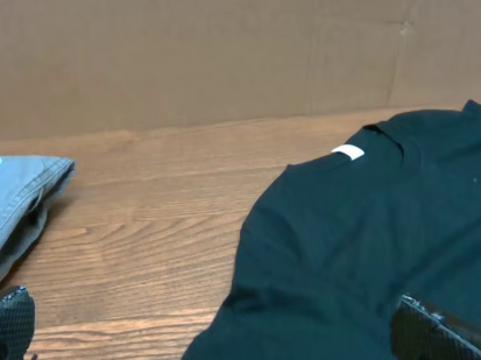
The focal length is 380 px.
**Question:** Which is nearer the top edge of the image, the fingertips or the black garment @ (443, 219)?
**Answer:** The black garment @ (443, 219) is nearer the top of the image than the fingertips.

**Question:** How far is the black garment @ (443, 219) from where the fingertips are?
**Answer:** 14.4 in from the fingertips.

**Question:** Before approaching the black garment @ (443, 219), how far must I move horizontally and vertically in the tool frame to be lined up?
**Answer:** Move the gripper 9.0 in to the right and 5.3 in down.

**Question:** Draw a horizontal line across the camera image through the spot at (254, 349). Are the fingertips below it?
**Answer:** No.

